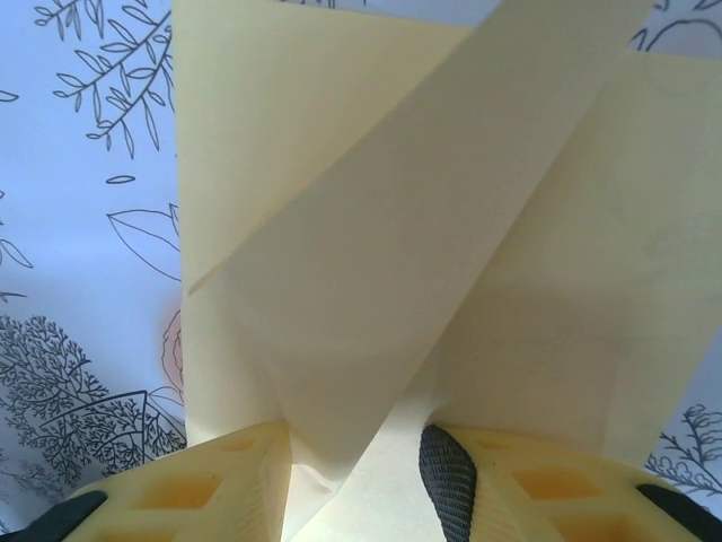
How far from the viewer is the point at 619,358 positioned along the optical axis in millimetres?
73

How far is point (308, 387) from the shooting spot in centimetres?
9.1

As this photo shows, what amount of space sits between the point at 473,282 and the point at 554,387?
0.024 meters

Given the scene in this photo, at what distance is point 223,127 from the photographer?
0.079 m

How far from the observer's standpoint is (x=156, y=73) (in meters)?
0.081

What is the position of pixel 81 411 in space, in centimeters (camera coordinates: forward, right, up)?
(12.3, -8.0, -4.0)

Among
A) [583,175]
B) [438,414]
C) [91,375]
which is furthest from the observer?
[91,375]

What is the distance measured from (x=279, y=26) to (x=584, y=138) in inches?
1.99

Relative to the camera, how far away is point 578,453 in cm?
7.2

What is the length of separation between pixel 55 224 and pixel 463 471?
0.103 metres

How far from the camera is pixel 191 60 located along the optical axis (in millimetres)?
77

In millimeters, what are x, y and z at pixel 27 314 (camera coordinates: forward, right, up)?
(116, -90, -12)

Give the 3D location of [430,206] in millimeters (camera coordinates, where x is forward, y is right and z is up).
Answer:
(71, 11, 10)

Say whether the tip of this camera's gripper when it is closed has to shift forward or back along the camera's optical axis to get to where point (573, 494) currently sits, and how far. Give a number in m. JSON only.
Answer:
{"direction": "back", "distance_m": 0.027}

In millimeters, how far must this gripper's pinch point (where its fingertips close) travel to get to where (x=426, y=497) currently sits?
19

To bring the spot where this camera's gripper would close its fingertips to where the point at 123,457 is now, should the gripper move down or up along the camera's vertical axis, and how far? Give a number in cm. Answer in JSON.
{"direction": "down", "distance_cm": 1.8}

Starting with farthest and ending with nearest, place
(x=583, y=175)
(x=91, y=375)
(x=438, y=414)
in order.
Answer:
(x=91, y=375), (x=438, y=414), (x=583, y=175)

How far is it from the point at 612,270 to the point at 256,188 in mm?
62

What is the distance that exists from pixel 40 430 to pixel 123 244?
80 millimetres

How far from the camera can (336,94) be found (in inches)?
2.79

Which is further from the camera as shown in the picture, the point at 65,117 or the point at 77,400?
the point at 77,400

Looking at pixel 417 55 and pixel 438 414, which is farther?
pixel 438 414

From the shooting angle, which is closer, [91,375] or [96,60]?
[96,60]

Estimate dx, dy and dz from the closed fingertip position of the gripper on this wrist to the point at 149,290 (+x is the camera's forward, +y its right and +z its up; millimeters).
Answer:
(6, -50, 31)

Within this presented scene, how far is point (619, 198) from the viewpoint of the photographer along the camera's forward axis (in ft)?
0.212

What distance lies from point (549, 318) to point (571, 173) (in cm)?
2.4

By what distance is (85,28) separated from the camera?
8.2 cm
